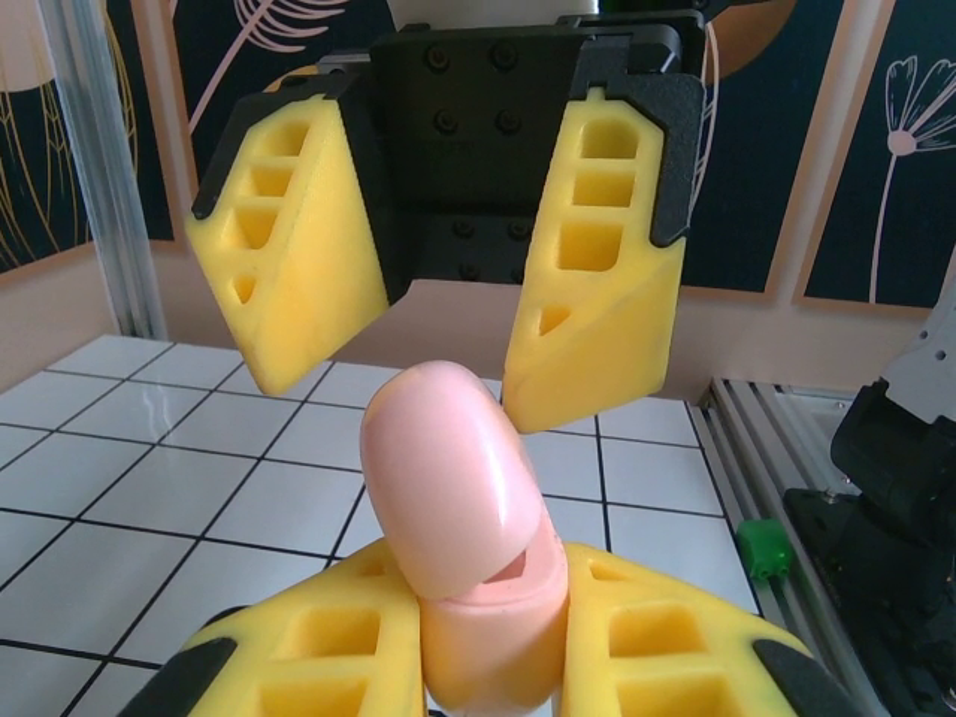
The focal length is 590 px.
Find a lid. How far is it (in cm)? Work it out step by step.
Pixel: (450, 474)
Edges: (404, 370), (490, 577)
Span in pixels = sqrt((490 - 404)^2 + (577 - 370)^2) = 224 px
Physical span: about 2.8 cm
Depth = focal length * physical span / span in pixels = 590 * 2.8 / 224 = 7.4 cm
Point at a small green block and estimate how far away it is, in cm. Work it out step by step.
Pixel: (765, 545)
Edges: (759, 521), (772, 576)
Span in pixels = sqrt((772 - 759)^2 + (576 - 521)^2) = 57 px
Physical span: about 4.1 cm
Depth = focal length * physical span / span in pixels = 590 * 4.1 / 57 = 42.4 cm
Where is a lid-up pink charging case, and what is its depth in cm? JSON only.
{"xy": [475, 545], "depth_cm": 6.8}
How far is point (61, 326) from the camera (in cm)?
66.1
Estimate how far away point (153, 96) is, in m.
0.652
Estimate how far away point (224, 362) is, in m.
0.675
